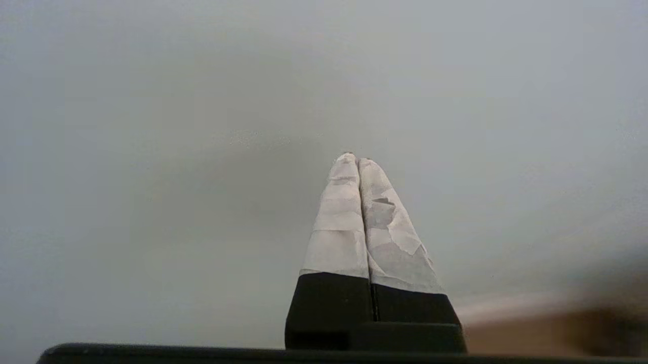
Give me the range from the camera to point (x=438, y=51). Roughly is fine.
Approximately 261 millimeters.
What depth would a depth sensor at the camera report for point (x=355, y=40)? Roughly is fine.
Depth: 242 millimeters.
Tell me how far it is between point (x=438, y=51) and point (x=355, y=40). Roughly is fine.
It comes to 72 millimeters.
